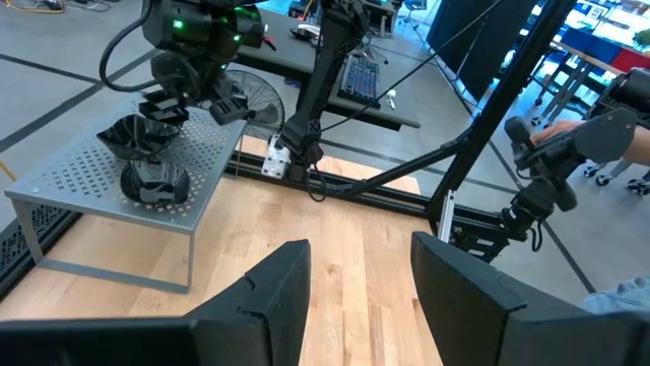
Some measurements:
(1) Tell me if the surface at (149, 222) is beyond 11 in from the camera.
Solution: Yep
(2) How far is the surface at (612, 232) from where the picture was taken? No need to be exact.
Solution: 2.70 m
